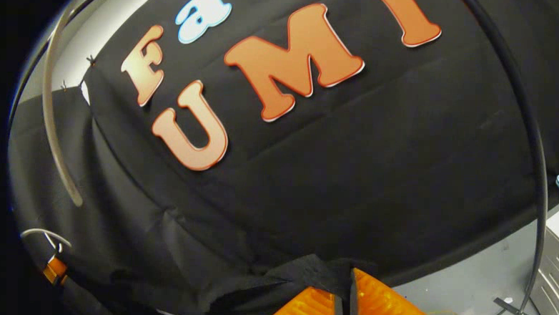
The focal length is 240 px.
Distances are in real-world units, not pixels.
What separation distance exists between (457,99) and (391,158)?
13.89 inches

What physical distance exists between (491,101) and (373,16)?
1.882 ft

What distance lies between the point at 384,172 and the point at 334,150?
202 millimetres

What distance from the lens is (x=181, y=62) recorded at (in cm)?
78.7

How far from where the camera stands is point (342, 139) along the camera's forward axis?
0.724 m

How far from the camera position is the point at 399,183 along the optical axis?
73.7 centimetres

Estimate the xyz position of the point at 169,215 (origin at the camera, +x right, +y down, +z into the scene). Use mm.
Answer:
(-563, 306, 1004)

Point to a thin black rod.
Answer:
(517,93)

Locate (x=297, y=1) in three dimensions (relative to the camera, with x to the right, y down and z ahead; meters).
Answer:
(0.012, -0.599, 0.608)

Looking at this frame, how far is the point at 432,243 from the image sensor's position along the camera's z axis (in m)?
0.818

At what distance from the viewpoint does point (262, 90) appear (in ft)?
2.373

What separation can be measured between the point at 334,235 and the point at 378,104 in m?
0.617

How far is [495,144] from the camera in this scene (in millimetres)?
592

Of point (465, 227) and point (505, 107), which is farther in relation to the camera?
point (465, 227)

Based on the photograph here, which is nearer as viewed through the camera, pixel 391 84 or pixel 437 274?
pixel 391 84

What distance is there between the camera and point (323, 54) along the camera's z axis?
641mm

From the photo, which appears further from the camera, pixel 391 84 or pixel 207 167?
pixel 207 167

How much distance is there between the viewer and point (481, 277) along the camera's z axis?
25.41 inches
